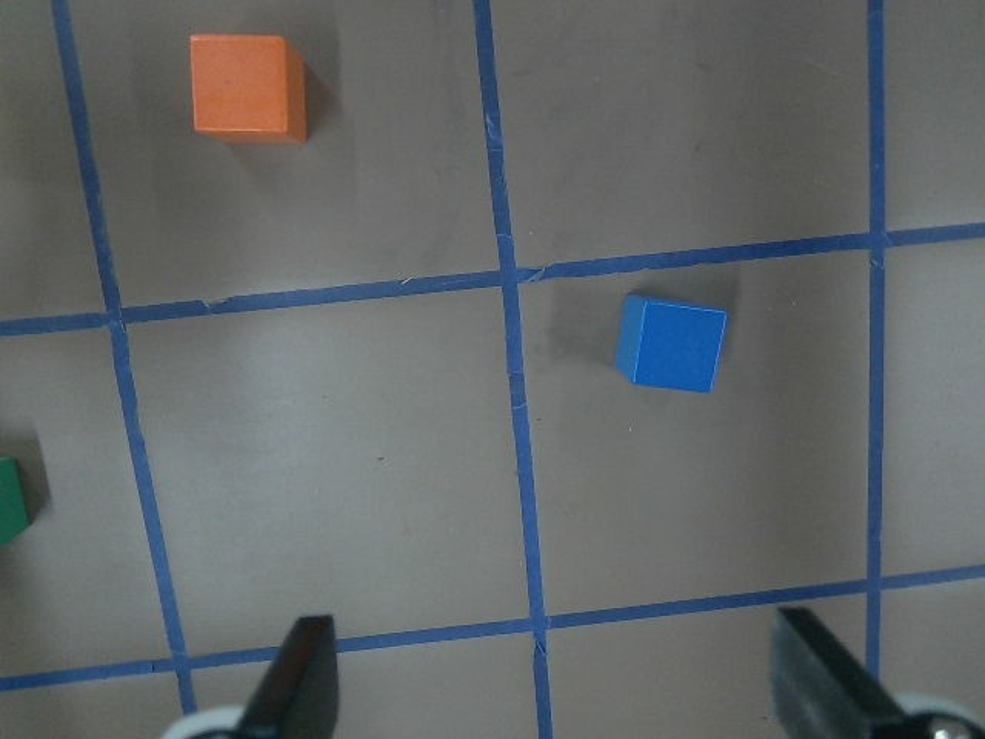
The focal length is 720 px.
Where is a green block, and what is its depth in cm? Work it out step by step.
Pixel: (11, 499)
Edges: (14, 461), (14, 536)
Size in pixels = 536 - 461 = 75 px
Physical size ~ 4.7 cm
Depth = focal length * physical size / size in pixels = 720 * 4.7 / 75 = 45.1 cm
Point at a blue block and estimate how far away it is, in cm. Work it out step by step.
Pixel: (668, 339)
Edges: (621, 337), (720, 353)
Size in pixels = sqrt((720 - 621)**2 + (353 - 337)**2) = 100 px
Physical size ~ 5.9 cm
Depth = focal length * physical size / size in pixels = 720 * 5.9 / 100 = 42.5 cm
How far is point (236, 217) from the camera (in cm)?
43.5
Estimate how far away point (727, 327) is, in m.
0.46
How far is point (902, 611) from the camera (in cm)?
50.7
